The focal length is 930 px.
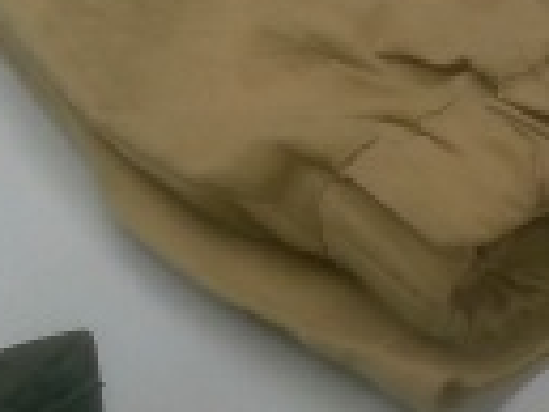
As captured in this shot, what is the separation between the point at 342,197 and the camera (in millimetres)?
194

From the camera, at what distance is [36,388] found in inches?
3.37

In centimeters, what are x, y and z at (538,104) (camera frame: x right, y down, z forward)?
(5.8, -2.2, 19.9)

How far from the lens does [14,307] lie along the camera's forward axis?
223 millimetres

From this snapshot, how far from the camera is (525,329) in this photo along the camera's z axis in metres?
0.20

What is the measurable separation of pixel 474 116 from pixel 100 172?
94 mm

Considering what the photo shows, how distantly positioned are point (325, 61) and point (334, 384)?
0.324 feet

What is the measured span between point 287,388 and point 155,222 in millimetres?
54

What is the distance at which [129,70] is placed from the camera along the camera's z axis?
262 millimetres

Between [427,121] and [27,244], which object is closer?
[427,121]

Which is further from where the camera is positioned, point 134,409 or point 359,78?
point 359,78

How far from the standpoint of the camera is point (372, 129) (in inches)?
8.08

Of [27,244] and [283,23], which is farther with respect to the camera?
[283,23]

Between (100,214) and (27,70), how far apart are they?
52 millimetres

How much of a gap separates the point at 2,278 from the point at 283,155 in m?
0.08

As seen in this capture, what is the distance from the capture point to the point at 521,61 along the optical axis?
21.7 centimetres

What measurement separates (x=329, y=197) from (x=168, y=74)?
8.7 centimetres

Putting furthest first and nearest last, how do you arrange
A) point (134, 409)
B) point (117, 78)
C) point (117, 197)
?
point (117, 78), point (117, 197), point (134, 409)

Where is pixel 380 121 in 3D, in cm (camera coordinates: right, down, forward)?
(2.5, -1.9, 21.2)

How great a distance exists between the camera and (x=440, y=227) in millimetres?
176

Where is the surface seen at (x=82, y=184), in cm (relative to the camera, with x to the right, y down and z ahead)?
(-4.9, -0.5, 25.6)

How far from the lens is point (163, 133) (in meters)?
0.23

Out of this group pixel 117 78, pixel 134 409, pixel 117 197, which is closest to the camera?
pixel 134 409
